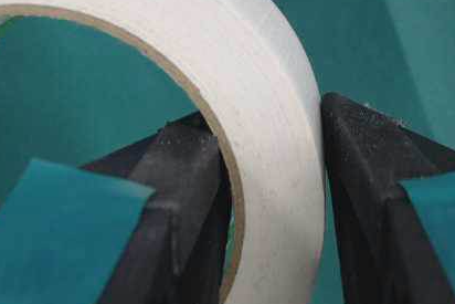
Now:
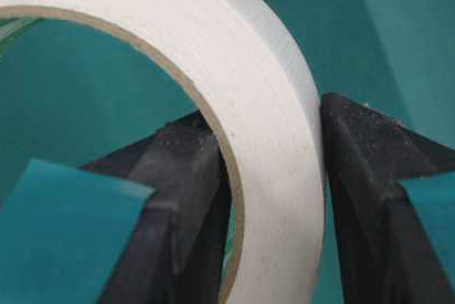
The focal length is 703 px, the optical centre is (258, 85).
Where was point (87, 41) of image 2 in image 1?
hidden
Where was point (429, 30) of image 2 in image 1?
[448, 31]
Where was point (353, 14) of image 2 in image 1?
[373, 13]
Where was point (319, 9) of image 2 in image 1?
[339, 7]
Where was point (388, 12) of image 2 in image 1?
[408, 12]
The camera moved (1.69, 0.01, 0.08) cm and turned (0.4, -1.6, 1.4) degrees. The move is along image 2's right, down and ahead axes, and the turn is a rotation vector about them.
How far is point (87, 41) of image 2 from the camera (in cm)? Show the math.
Same point in image 1: hidden, so can't triangulate
Estimated depth ~ 32.3 cm
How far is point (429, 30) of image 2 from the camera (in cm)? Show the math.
Same point in image 1: (448, 31)
Lens distortion: small
With the camera's turn undone = (448, 31) rotated by (-0.4, 1.6, -1.4) degrees = (468, 31)
Parallax in x = 468 - 429 = 39 px
Pixels from centre = 468 - 258 = 210 px
Depth = (focal length * move right - pixels from centre * move ahead) / parallax = (703 * 1.69 - 210 * 0.08) / 39 = (1188.07 - 16.8) / 39 = 1171.27 / 39 = 30.0 cm
